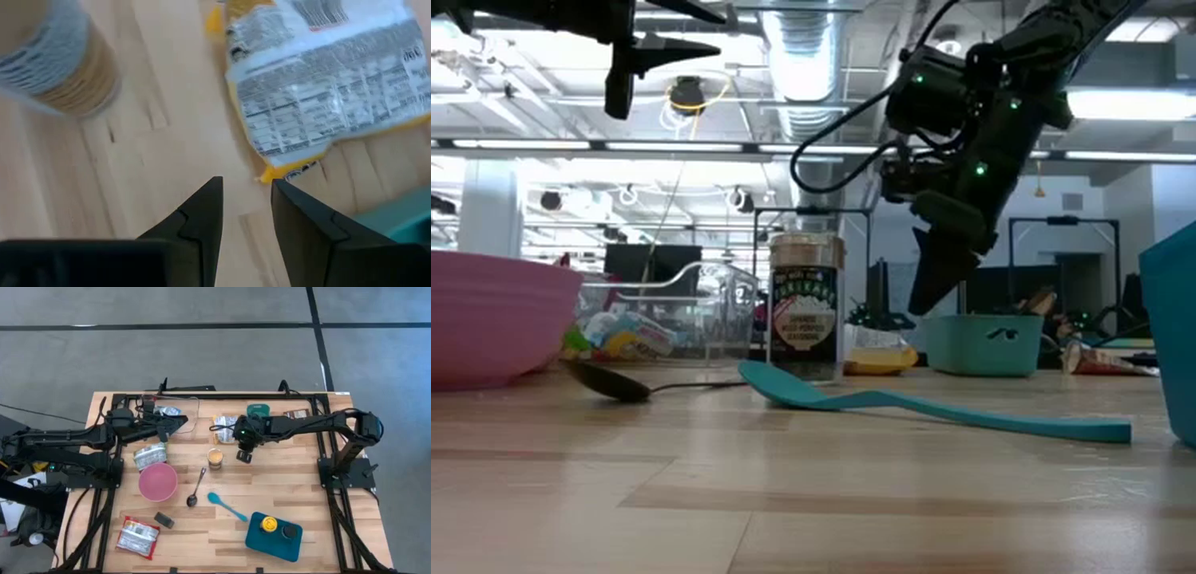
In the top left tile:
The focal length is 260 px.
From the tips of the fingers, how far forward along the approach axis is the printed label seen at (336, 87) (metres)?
Around 0.042 metres to go.
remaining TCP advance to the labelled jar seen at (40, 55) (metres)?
Approximately 0.005 metres.
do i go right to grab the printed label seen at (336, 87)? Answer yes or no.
yes
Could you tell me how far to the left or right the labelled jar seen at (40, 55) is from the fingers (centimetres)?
Close to 7.9 centimetres to the left.
